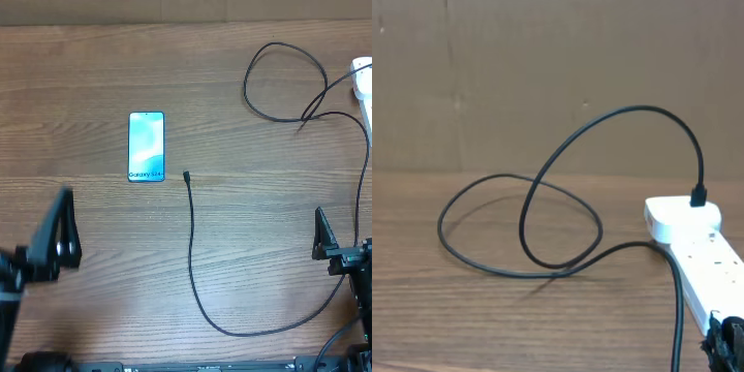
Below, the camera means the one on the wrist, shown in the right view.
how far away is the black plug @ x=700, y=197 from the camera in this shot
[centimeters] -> Roughly 42.3 cm
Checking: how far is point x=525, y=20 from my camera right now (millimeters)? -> Roughly 543 mm
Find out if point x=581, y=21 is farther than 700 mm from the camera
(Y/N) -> N
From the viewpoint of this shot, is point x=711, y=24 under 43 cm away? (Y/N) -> N
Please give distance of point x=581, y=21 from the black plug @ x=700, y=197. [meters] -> Roughly 0.284 m
